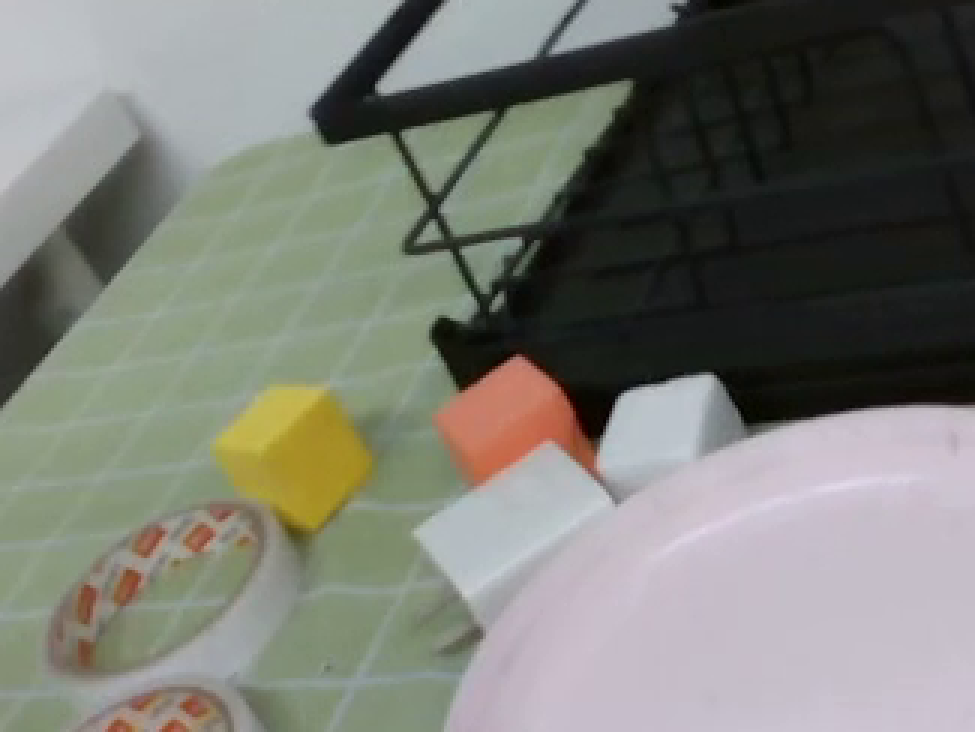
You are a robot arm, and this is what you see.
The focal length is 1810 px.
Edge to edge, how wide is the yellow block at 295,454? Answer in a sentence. A grasp on the yellow block at 295,454 requires a jaw opening of about 0.045 m.
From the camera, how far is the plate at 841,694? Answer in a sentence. Measured from the camera, the plate at 841,694 is 0.450 m away.
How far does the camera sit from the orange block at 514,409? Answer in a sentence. Measured from the camera, the orange block at 514,409 is 0.540 m away.
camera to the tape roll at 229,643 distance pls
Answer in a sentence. From the viewpoint of this photo, the tape roll at 229,643 is 0.561 m away.
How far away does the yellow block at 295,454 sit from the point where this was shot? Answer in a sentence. Seen from the camera, the yellow block at 295,454 lies at a depth of 0.596 m.
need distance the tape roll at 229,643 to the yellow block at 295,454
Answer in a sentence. The distance of the tape roll at 229,643 from the yellow block at 295,454 is about 0.071 m.
